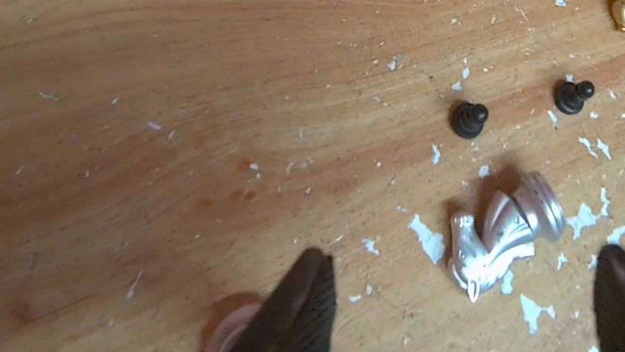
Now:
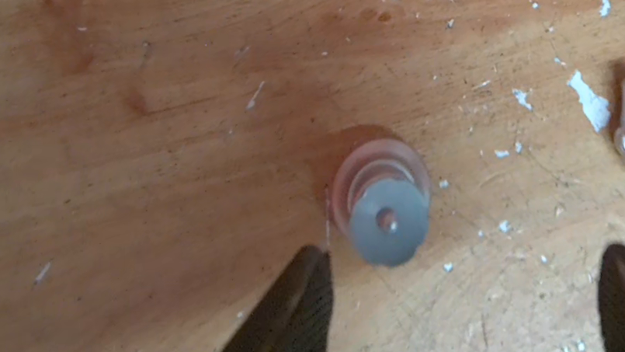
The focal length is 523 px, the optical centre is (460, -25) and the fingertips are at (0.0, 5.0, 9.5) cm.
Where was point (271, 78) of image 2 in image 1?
[148, 266]
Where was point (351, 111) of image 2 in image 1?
[221, 284]
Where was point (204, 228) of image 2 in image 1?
out of view
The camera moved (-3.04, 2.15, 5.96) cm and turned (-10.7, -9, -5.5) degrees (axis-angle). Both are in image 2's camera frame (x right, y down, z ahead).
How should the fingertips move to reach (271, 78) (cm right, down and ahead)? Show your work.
In image 1: (148, 266)
Lens distortion: small, but non-square pixels can throw off triangulation
Depth by eye: about 16.0 cm
Right of the camera: about -5.8 cm
Down from the camera: about 2.9 cm
From the fingertips = (right, down, depth) - fingertips = (-5.8, 2.9, 16.0) - (0.0, 5.0, 9.5) = (-5.8, -2.1, 6.5) cm
Between the fingers? no
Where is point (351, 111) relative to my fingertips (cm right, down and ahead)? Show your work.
In image 1: (221, 284)
Lens distortion: small
Without the rotation = (221, 284) rotated by (10.7, 9, 5.5) degrees = (309, 134)
Disparity in x = 309 - 351 = -42 px
Pixels from centre = 309 - 460 = -151 px
Depth = (focal length * move right - pixels from centre * move ahead) / disparity = (523 * (-3.04) - (-151) * 5.96) / (-42) = (-1589.92 - (-899.96)) / (-42) = -689.96 / (-42) = 16.4 cm
Right of the camera: about -3.4 cm
Down from the camera: about 4.0 cm
From the fingertips = (right, down, depth) - fingertips = (-3.4, 4.0, 16.4) - (0.0, 5.0, 9.5) = (-3.4, -1.0, 6.9) cm
Between the fingers? no
